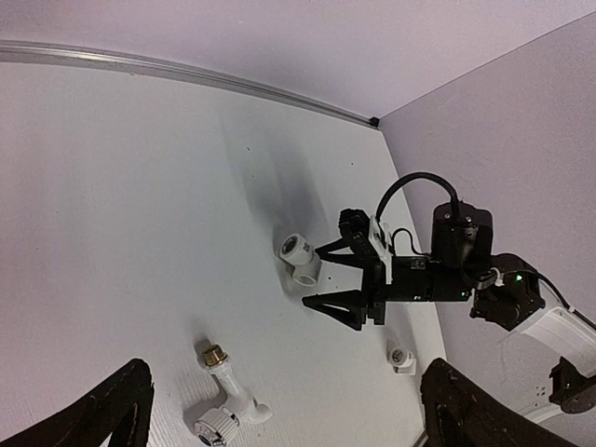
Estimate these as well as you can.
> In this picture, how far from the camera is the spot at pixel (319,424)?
37 cm
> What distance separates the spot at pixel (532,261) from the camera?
57 cm
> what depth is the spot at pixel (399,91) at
68 cm
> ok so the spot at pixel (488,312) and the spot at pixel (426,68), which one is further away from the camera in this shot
The spot at pixel (426,68)
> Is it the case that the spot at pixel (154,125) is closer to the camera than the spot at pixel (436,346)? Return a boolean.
True
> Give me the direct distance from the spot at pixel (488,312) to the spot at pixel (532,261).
42 cm
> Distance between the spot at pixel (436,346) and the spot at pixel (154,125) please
73 cm
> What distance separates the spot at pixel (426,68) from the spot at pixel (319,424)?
69 cm
